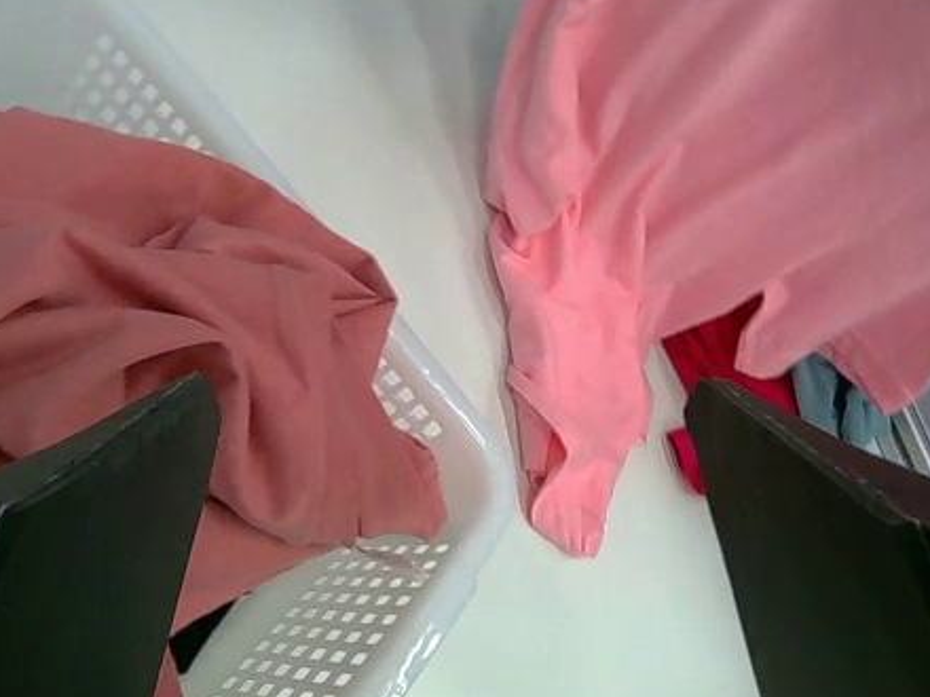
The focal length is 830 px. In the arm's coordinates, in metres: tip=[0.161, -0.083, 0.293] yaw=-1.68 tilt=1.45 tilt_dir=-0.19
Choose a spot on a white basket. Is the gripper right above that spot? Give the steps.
White basket: pixel (402, 617)
Going straight down, the gripper lands at: (86, 624)
Error right in the image ≈ 0.100 m
Error up in the image ≈ 0.000 m
Image right, in the arm's axes = (cos(yaw), sin(yaw)) = (cos(-1.68), sin(-1.68)) = (-0.109, -0.994)
Image up, in the arm's axes = (-sin(yaw), cos(yaw)) = (0.994, -0.109)
Move = error right × image right + error up × image up = 0.100 × (-0.109, -0.994) + 0.000 × (0.994, -0.109) = (-0.011, -0.099) m
New position = tip + move = (0.161, -0.083) + (-0.011, -0.099) = (0.150, -0.182) m
Distance to move = √((-0.011)² + (-0.099)²) = 0.100 m
Lined up (within 0.02 m)? 0.100 ≥ 0.02, so no
